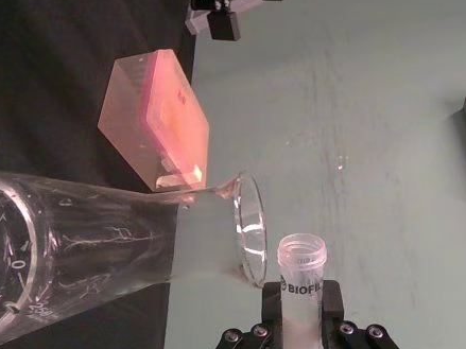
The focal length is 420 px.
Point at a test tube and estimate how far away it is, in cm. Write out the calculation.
Pixel: (300, 250)
Endpoints: (281, 306), (321, 306)
Size in the image = 321 - 281 = 40 px
Physical size ≈ 1.4 cm
Distance = focal length × physical size / size in the image = 420 × 1.4 / 40 = 14.7 cm
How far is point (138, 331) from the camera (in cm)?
36.4
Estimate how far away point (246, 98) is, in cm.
101.5
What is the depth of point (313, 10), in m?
1.14
